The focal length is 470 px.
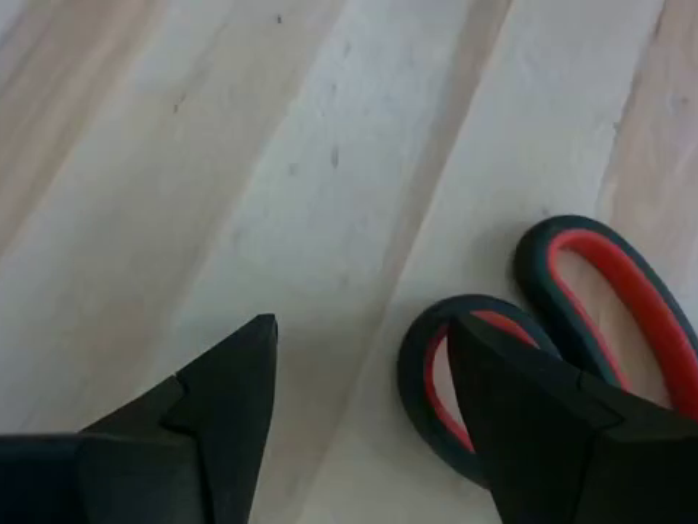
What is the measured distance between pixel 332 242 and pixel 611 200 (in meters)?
0.08

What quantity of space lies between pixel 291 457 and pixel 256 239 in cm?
5.3

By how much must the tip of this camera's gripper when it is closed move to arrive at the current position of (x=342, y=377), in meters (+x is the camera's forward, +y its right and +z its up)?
(0.004, -0.007, -0.009)

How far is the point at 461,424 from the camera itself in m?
0.11

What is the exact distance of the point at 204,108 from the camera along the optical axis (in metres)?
0.13

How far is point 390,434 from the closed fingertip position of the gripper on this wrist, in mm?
23

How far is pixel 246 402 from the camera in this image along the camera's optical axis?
3.09 inches

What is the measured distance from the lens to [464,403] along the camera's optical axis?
9.8 cm

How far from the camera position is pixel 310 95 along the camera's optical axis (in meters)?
0.13

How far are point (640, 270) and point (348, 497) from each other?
94 millimetres

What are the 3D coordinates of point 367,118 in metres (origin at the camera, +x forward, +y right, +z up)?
(0.132, 0.005, 0.040)

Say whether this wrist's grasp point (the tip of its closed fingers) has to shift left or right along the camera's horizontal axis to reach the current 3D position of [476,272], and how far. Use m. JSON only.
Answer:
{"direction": "right", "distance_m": 0.027}

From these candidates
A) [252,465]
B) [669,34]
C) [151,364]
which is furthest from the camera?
[669,34]

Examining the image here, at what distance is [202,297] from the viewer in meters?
0.11

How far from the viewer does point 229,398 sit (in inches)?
2.75

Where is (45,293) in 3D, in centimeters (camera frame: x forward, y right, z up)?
(10.8, -7.2, -0.7)

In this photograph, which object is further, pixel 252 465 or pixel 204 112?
pixel 204 112

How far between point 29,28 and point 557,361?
15.3 centimetres

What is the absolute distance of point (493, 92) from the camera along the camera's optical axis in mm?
141

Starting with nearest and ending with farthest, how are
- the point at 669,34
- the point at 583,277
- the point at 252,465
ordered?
the point at 252,465, the point at 583,277, the point at 669,34

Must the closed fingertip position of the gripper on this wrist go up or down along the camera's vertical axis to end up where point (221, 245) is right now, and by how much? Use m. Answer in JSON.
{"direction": "up", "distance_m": 0.022}

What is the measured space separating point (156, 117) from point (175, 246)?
37mm

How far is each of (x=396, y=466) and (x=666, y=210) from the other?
0.10 meters

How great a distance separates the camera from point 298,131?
0.13m

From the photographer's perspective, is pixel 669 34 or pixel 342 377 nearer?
pixel 342 377

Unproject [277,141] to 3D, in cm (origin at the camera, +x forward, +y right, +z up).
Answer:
(12.7, -2.0, 3.2)
